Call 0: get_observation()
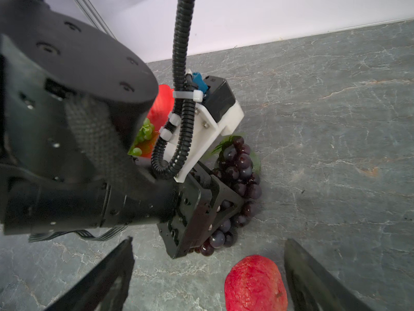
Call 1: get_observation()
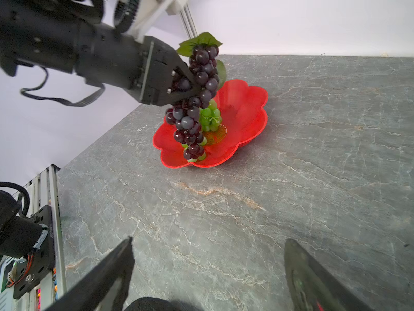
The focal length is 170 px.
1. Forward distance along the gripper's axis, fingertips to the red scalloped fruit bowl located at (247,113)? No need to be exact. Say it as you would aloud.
three hundred thirteen millimetres
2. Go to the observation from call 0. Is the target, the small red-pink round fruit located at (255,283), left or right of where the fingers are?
right
